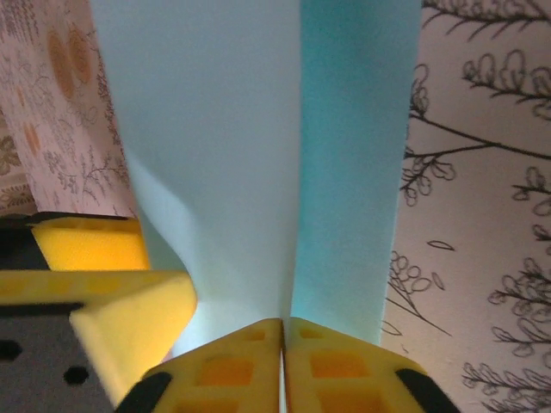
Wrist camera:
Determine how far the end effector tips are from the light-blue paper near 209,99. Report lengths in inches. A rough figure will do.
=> Roughly 3 inches.
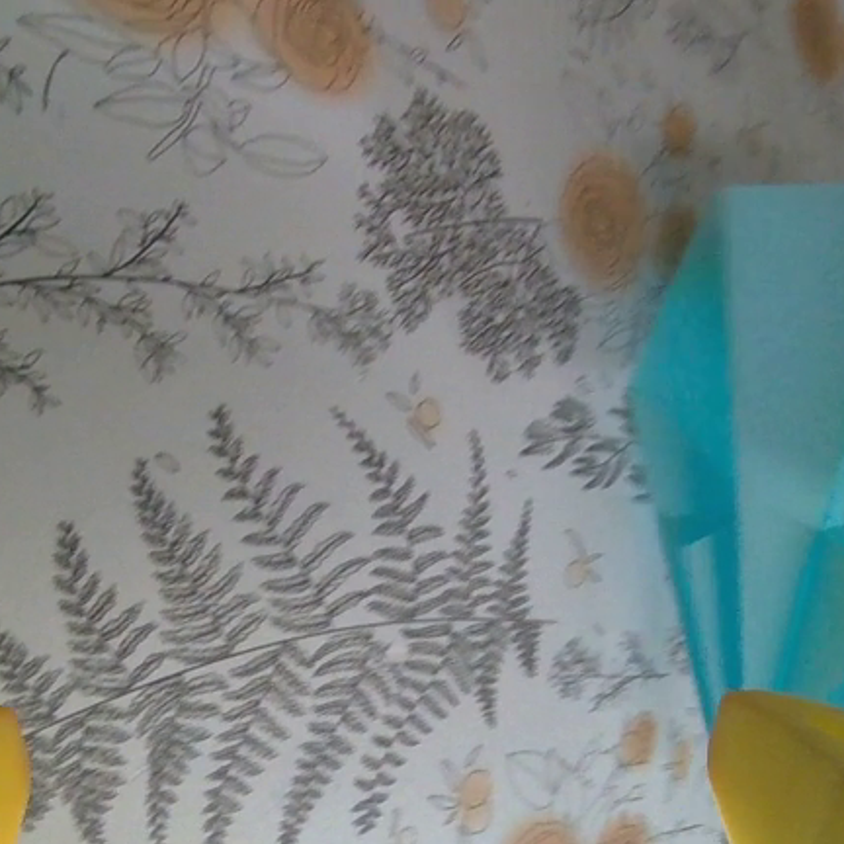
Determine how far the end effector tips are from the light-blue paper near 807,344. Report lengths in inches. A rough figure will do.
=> Roughly 7 inches.
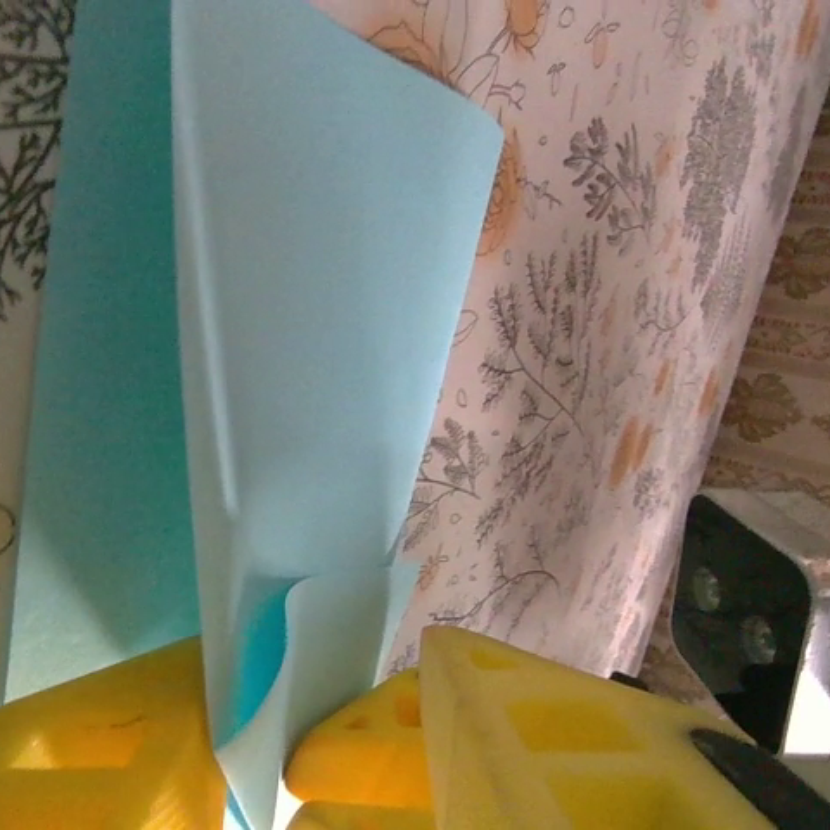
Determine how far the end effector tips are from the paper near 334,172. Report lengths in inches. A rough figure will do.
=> Roughly 3 inches.
